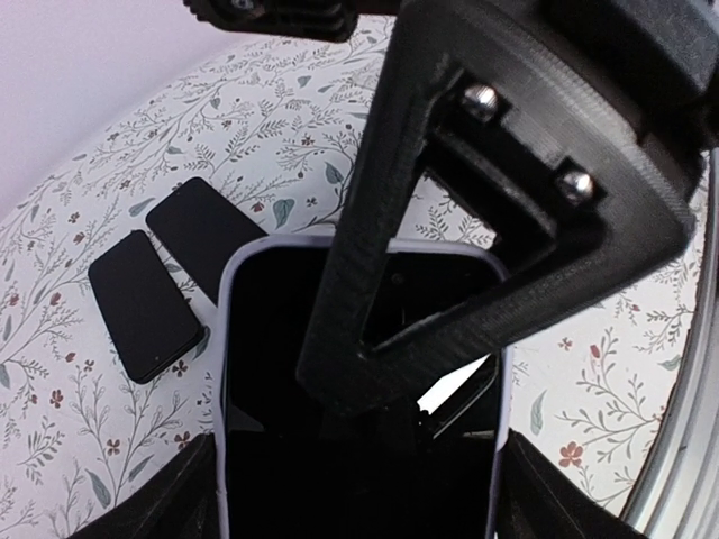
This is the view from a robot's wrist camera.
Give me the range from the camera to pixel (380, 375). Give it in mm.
69 mm

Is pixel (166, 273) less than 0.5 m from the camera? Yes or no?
yes

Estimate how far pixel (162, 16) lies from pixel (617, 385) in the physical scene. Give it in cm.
69.2 cm

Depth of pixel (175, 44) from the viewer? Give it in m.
0.481 m

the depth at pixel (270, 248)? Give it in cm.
8.8 cm

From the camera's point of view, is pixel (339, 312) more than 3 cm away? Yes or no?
yes

